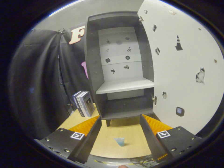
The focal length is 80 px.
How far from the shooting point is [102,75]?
2.092ft

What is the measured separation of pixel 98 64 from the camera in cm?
56.4

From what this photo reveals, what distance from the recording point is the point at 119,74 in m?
0.662

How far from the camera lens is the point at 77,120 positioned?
63.4 centimetres

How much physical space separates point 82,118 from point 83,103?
0.201m

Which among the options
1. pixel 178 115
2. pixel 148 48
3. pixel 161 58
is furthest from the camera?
pixel 148 48

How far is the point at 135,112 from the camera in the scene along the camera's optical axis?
458 millimetres

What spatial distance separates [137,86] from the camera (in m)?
0.415

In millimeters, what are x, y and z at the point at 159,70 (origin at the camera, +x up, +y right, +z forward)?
(73, 216, 300)

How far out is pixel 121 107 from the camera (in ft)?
1.825

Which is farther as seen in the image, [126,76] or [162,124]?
[126,76]

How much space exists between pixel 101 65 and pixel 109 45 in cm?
22.7

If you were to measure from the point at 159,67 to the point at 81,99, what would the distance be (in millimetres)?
629

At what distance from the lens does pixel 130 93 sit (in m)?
0.691

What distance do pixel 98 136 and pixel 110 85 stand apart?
434 millimetres

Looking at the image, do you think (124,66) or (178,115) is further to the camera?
(124,66)

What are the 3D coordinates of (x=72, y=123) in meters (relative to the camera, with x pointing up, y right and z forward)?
(-0.432, -0.405, 0.576)

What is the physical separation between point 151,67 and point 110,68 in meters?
0.350

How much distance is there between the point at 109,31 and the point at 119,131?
984 millimetres

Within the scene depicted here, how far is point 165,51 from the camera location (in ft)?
0.712

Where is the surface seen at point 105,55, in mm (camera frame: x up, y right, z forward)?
(295, -62, 634)

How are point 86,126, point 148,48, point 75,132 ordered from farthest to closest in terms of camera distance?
point 148,48
point 86,126
point 75,132

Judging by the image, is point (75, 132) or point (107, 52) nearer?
point (75, 132)
